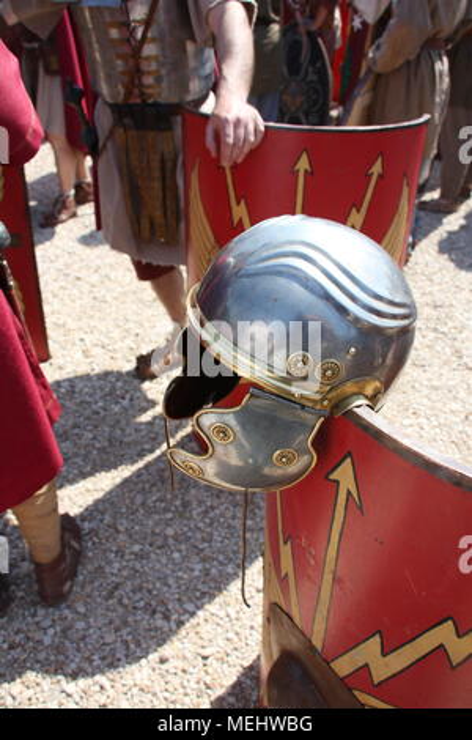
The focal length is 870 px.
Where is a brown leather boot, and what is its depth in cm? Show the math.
Location: (60, 566)
Opposite edges: (47, 605), (74, 520)
Span in the image = √((74 - 47)² + (605 - 520)²) = 89 px
Real span ≈ 16.5 cm
Distance from the camera = focal length · real span / span in the image = 870 · 16.5 / 89 = 161.3 cm
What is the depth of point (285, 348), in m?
0.959
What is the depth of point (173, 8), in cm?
163.8
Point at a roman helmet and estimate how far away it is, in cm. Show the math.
Location: (287, 348)
Opposite edges: (202, 481), (359, 235)
Span in the image = √((359 - 202)² + (481 - 235)²) = 292 px
Real span ≈ 32.8 cm
Distance from the camera = focal length · real span / span in the image = 870 · 32.8 / 292 = 97.7 cm
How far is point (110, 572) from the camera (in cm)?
168.7
